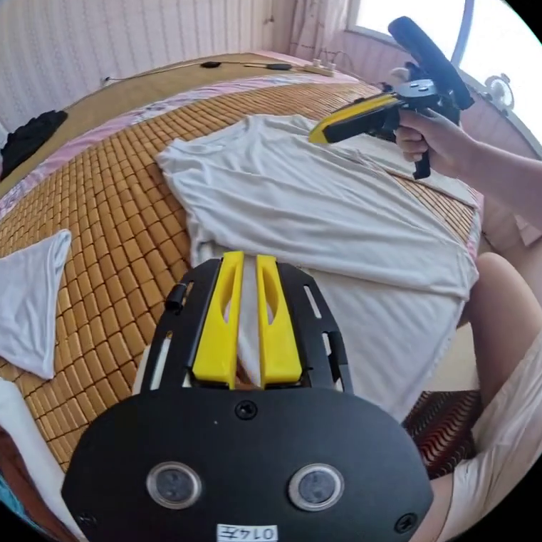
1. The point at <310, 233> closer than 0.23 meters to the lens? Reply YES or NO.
NO
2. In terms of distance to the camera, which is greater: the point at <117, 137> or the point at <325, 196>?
the point at <117, 137>
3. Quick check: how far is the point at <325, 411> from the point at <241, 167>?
0.378 meters
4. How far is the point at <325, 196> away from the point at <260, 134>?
0.230 meters
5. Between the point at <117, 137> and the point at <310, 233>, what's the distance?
0.580 meters
